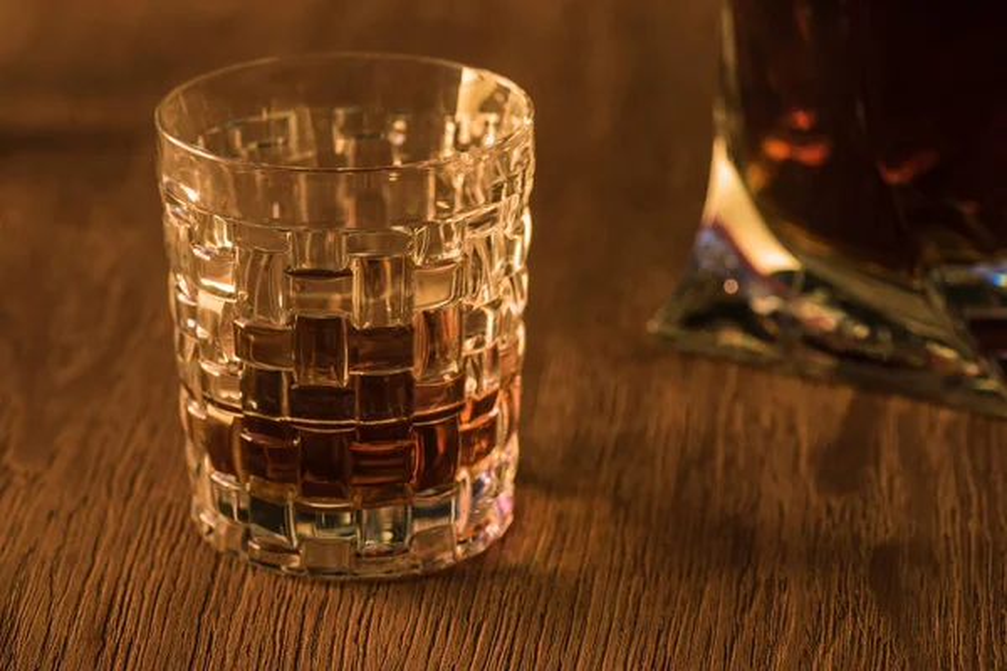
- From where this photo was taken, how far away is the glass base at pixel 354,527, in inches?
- The range from the camera to the glass base at pixel 354,527 is 20.5 in.
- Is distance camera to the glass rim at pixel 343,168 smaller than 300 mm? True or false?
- false
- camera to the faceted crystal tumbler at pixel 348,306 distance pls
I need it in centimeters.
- Measured from the camera, the faceted crystal tumbler at pixel 348,306 is 50.2 cm away.
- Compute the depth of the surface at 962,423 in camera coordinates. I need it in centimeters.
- The surface at 962,423 lies at roughly 59.8 cm from the camera.
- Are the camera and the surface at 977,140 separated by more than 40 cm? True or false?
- true
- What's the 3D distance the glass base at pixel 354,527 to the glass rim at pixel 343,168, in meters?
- The 3D distance between the glass base at pixel 354,527 and the glass rim at pixel 343,168 comes to 0.079 m.
